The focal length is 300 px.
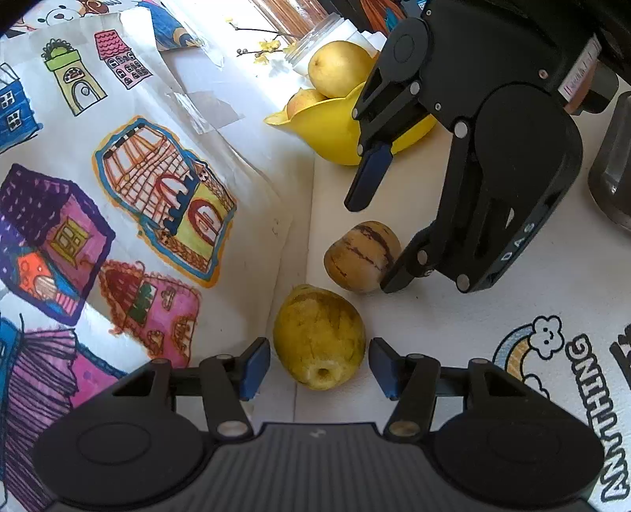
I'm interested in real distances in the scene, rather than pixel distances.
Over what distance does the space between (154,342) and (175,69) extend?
23.9 centimetres

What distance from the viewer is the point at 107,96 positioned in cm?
11.9

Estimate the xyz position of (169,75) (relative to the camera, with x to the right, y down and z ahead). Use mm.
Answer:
(-123, -164, 178)

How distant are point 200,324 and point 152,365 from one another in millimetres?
47

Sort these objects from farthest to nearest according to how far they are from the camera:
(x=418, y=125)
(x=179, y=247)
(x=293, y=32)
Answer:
(x=293, y=32) > (x=418, y=125) > (x=179, y=247)

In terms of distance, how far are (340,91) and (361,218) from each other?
11.4cm

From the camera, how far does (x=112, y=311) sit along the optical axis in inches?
3.82

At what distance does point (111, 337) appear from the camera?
0.09m

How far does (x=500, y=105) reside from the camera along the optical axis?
7.8 cm

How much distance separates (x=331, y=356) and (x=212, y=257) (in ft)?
0.29

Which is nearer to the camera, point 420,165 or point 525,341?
point 525,341

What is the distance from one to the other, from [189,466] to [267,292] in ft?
0.50

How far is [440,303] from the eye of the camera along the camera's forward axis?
162mm

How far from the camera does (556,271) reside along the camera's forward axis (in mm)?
123

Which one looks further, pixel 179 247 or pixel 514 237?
pixel 179 247

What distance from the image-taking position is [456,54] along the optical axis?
9.0cm

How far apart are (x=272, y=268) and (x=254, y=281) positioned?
2.7cm

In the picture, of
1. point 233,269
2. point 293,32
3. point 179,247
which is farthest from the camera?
point 293,32

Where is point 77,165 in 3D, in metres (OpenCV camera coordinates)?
(-0.116, -0.052, 0.098)

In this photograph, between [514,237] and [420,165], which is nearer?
[514,237]

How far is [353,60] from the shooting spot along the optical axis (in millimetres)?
186

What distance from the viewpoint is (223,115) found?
0.789 feet

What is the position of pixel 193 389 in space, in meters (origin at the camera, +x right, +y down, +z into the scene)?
(-0.047, 0.044, 0.097)
